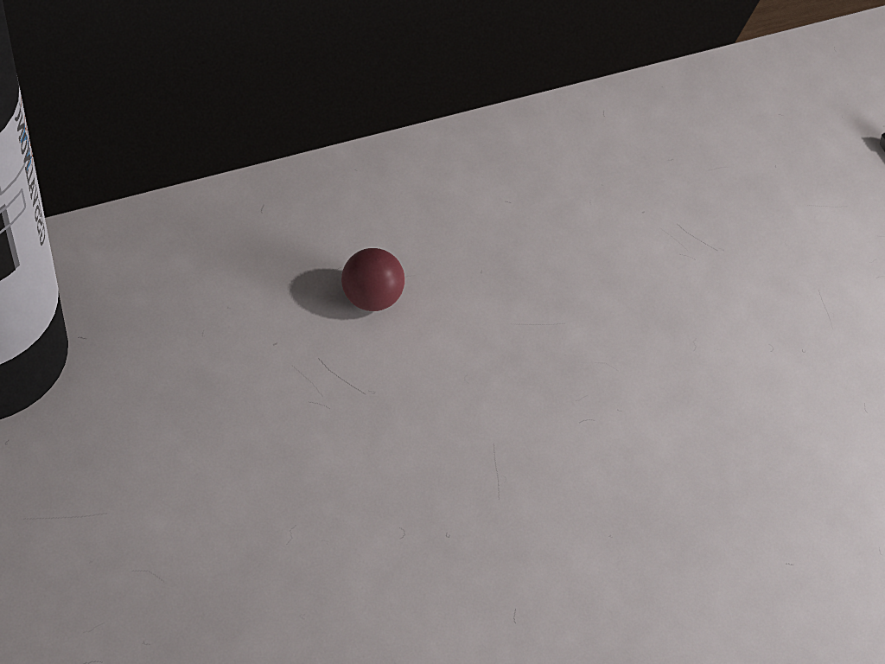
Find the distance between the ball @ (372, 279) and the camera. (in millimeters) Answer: 438 mm
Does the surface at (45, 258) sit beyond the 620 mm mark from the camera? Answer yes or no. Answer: no
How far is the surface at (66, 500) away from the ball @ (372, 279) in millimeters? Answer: 169 mm
